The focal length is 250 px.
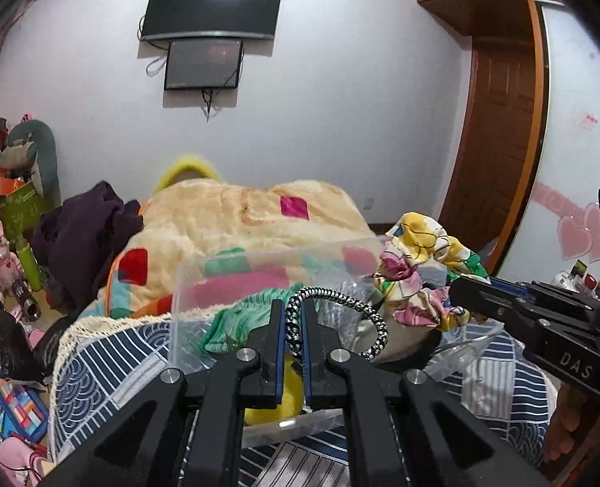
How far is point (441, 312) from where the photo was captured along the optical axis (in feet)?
0.409

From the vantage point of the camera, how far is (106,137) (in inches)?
38.11

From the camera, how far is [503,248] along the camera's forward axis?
39.05 inches

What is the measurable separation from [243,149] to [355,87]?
0.834 metres

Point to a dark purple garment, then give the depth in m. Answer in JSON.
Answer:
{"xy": [86, 231], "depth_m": 0.400}

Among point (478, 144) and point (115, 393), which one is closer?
point (115, 393)

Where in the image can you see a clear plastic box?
(255, 263)

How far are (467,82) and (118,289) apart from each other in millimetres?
2682

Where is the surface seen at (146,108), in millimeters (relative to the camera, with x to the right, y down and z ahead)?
(-830, -740, 996)

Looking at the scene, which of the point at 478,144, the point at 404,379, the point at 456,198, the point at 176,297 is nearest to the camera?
the point at 404,379

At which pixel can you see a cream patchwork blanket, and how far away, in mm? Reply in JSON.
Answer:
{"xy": [230, 218], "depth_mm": 617}

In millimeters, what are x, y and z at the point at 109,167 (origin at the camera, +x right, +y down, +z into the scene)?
(-1102, -446, 1061)

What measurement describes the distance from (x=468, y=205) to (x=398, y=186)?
68.6 cm

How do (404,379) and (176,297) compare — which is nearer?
(404,379)

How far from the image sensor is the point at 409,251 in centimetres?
14.2

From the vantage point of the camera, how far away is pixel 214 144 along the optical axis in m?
1.259

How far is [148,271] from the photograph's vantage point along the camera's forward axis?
45.5 cm

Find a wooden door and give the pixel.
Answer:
(498, 139)

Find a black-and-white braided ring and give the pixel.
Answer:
[354,307]

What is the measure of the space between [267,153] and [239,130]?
0.750 ft

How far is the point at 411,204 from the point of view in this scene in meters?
2.042

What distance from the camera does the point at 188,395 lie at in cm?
6.0
